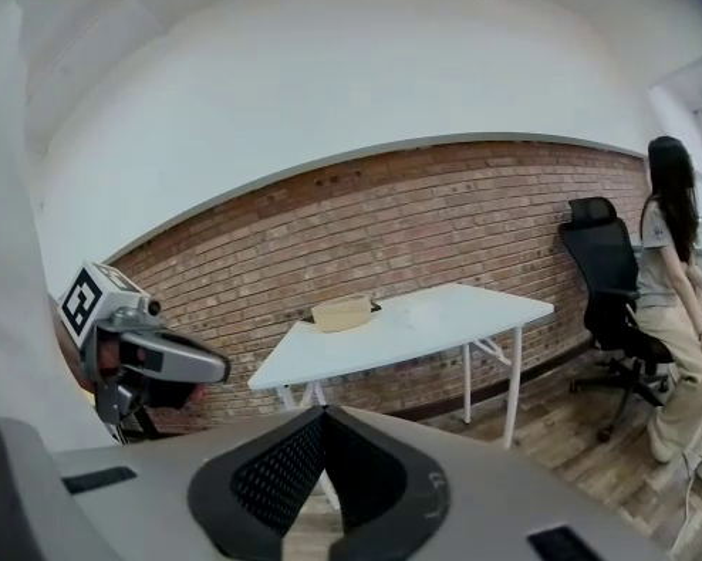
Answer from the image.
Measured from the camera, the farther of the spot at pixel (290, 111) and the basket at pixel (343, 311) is the spot at pixel (290, 111).
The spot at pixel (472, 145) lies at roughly 98 cm from the camera.
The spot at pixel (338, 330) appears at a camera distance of 69 cm.
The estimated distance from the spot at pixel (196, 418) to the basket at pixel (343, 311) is 136 cm.
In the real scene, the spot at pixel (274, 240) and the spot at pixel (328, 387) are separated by 80 cm, point to point.
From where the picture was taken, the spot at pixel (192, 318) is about 101 cm away.
